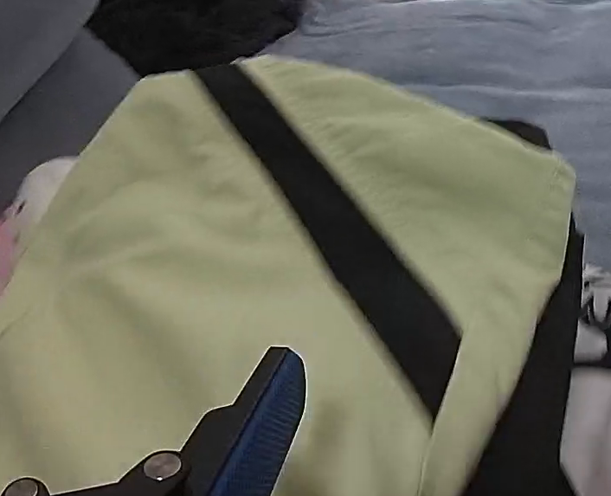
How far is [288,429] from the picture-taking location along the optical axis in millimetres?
108

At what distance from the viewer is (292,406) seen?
0.366 ft

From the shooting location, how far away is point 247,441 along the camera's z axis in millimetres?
90

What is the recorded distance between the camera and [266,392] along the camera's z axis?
0.10 metres
